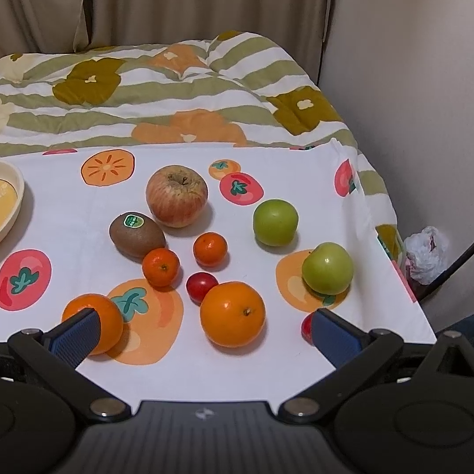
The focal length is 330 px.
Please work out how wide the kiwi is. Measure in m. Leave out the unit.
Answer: 0.051
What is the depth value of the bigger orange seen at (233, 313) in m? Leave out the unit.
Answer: 0.277
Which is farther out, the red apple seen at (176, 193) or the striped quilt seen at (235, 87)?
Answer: striped quilt
